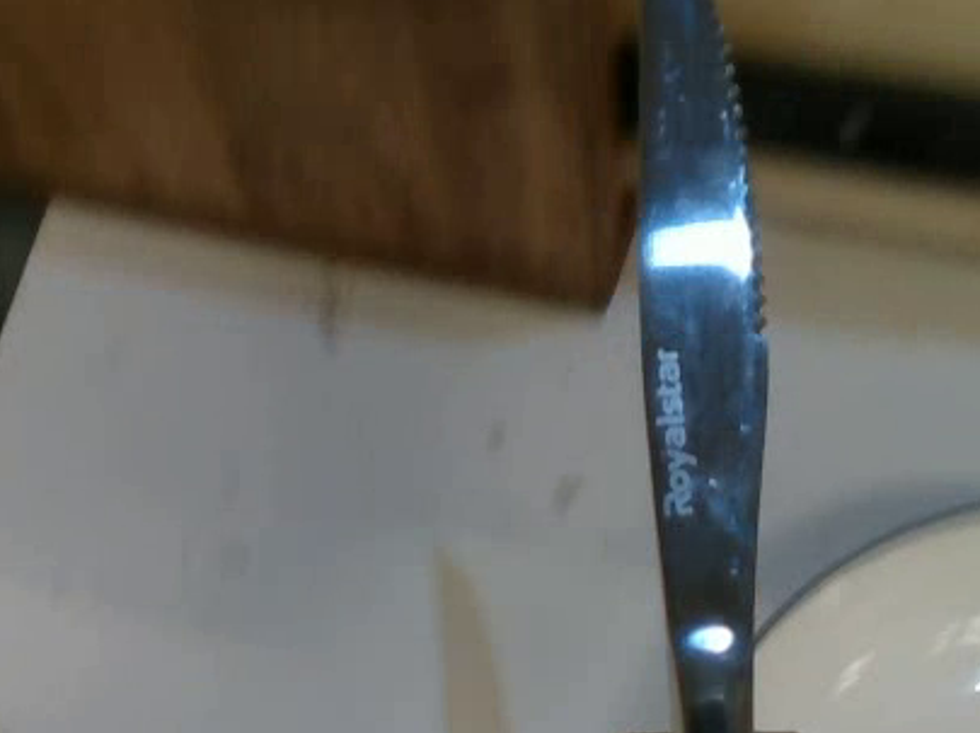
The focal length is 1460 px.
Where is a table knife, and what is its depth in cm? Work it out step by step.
Position in the image: (698, 422)
Endpoints: (650, 433), (763, 428)
Size in pixels = sqrt((763 - 650)**2 + (433 - 428)**2) = 113 px
True size ~ 1.3 cm
Distance = focal length * true size / size in pixels = 1460 * 1.3 / 113 = 16.8 cm
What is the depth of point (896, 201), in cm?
37.4
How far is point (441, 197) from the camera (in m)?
0.40
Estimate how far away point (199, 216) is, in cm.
44.6
